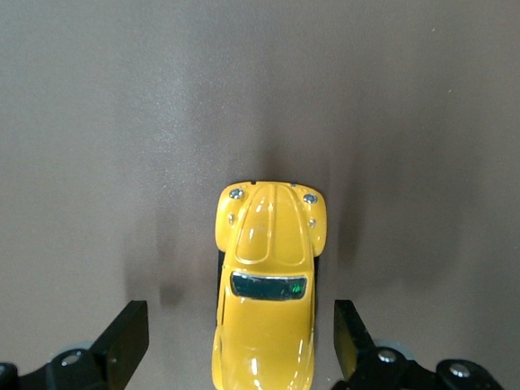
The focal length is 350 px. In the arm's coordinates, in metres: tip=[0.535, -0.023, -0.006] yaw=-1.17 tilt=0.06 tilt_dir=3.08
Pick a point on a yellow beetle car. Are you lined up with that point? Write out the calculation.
Yellow beetle car: pixel (265, 292)
Spot straight below the gripper: (241, 309)
Offset right in the image: about 0.013 m
Offset up in the image: about 0.025 m
Image right, in the arm's axes = (cos(yaw), sin(yaw)) = (cos(-1.17), sin(-1.17)) = (0.390, -0.921)
Image up, in the arm's axes = (-sin(yaw), cos(yaw)) = (0.921, 0.390)
Move = offset right * image right + offset up * image up = 0.013 * (0.390, -0.921) + 0.025 * (0.921, 0.390) = (0.028, -0.002) m
Target = tip + move = (0.535, -0.023) + (0.028, -0.002) = (0.563, -0.025) m
Length of the move = sqrt(0.028^2 + (-0.002)^2) = 0.028 m
Lined up (within 0.02 m)? 0.028 >= 0.02, so no
